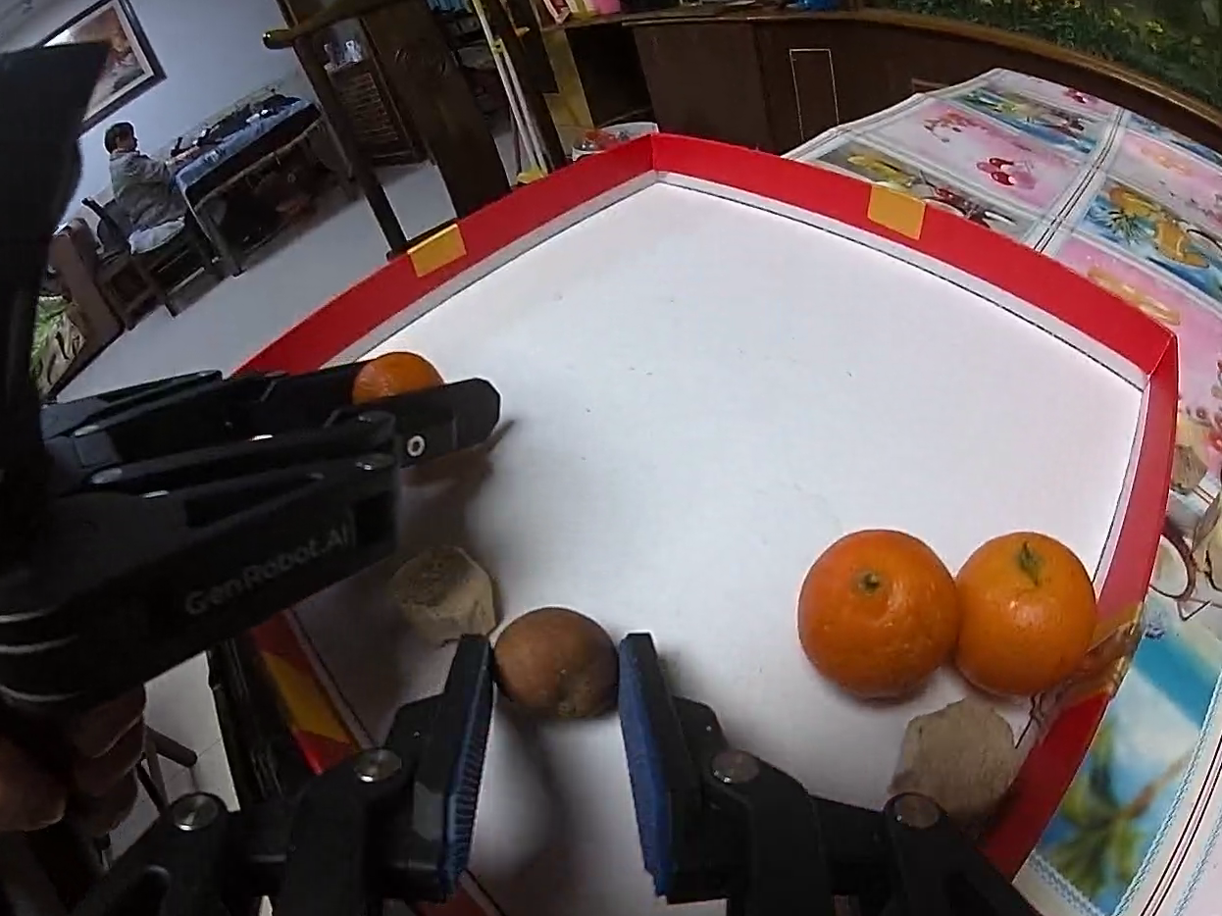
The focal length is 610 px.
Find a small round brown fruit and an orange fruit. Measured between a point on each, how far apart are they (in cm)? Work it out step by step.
Small round brown fruit: at (554, 655), depth: about 11.6 cm
Orange fruit: at (876, 607), depth: about 9.3 cm
Difference across the image: about 5.7 cm
Depth difference = 11.6 - 9.3 = 2.3 cm
Total distance = sqrt(difference across the image^2 + depth difference^2) = sqrt(5.7^2 + 2.3^2) = 6.1 cm
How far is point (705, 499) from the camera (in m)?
0.154
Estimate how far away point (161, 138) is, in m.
3.180
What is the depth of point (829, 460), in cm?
15.1
